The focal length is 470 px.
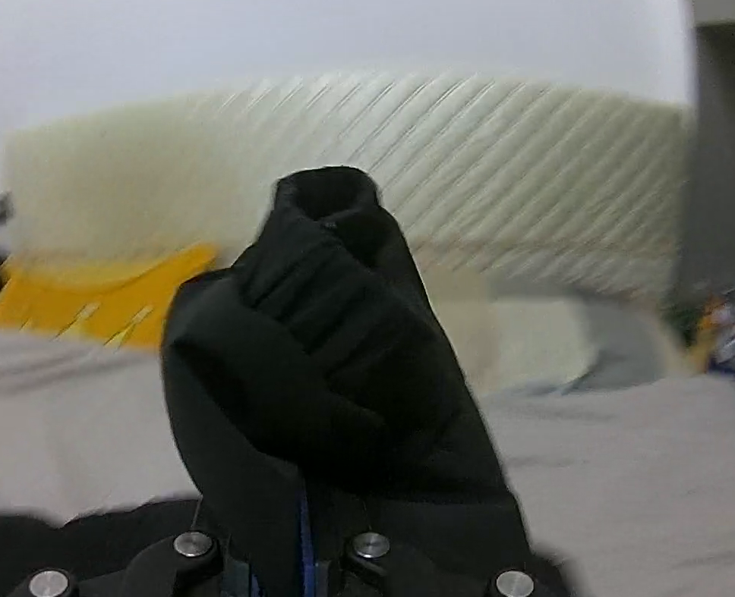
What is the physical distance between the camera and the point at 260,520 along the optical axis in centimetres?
7.8

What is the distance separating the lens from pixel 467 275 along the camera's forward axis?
952 mm

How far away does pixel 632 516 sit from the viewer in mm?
466

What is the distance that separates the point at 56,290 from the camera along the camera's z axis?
3.031 feet

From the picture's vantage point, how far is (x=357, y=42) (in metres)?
0.919

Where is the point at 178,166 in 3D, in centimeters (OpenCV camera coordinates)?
(-41.4, -30.5, 95.7)

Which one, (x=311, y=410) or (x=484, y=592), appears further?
(x=311, y=410)

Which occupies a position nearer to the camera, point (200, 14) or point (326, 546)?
point (326, 546)

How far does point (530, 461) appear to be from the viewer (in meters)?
0.572

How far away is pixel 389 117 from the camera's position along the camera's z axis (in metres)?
0.915

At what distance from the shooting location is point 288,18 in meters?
0.900

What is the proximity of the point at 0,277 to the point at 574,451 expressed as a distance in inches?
57.17

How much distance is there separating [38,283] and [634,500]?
127.2cm

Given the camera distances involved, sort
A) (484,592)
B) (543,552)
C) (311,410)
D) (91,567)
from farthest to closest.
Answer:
(543,552) > (91,567) > (311,410) > (484,592)

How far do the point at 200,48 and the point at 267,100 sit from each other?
0.771ft

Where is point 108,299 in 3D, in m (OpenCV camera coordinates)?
(-0.556, -0.005, 0.896)

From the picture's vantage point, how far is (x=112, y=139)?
932mm

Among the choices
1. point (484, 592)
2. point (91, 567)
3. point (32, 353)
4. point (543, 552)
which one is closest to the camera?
point (484, 592)

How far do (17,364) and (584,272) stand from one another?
1219 mm

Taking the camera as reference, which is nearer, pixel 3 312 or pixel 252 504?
pixel 252 504

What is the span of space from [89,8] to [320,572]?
1.317 metres

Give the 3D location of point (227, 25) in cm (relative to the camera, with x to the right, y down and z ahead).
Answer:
(-28.7, -63.5, 90.2)

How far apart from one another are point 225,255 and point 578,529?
0.890 metres
